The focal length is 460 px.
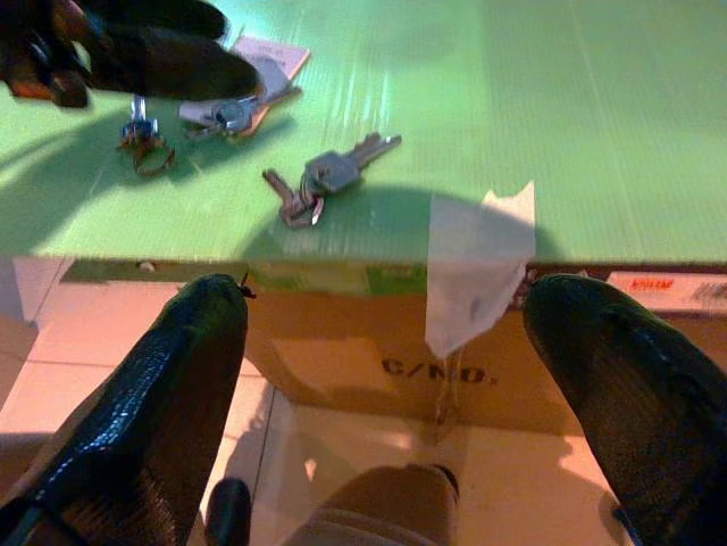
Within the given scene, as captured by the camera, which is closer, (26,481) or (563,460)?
(26,481)

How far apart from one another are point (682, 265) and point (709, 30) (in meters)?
0.145

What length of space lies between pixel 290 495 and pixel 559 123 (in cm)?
66.8

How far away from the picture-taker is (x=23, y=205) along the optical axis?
0.229 meters

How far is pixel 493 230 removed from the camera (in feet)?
0.622

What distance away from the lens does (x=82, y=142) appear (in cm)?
24.9

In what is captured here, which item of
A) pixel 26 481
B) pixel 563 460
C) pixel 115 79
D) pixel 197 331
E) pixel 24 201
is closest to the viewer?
pixel 26 481

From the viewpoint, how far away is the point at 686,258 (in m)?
0.175

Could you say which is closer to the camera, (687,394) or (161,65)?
(687,394)

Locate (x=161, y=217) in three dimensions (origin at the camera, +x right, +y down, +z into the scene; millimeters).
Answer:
(-99, -26, 215)

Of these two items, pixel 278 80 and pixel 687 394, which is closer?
pixel 687 394

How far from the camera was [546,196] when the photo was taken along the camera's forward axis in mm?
196

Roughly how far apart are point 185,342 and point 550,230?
0.158 m

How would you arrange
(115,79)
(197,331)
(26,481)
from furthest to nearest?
(115,79) → (197,331) → (26,481)

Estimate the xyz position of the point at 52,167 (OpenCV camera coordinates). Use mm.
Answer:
(-170, -56, 241)

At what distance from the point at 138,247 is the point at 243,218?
5.0 centimetres

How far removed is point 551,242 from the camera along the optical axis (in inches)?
7.24

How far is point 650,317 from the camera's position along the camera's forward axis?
7.3 cm

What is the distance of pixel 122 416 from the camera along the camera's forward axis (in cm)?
5.8

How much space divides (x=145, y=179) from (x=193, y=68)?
0.063 m

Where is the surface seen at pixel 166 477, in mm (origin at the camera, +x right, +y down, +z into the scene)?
(-28, 28, 62)

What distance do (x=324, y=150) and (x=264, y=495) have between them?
2.097 ft

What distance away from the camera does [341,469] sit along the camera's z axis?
700mm
